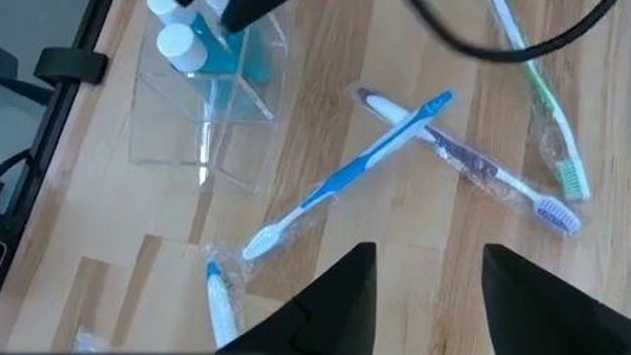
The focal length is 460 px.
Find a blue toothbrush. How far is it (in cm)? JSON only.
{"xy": [267, 238], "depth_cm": 31.9}
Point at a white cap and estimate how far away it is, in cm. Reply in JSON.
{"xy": [184, 52], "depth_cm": 27.4}
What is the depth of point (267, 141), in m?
0.355
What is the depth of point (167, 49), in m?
0.275
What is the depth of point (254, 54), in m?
0.339
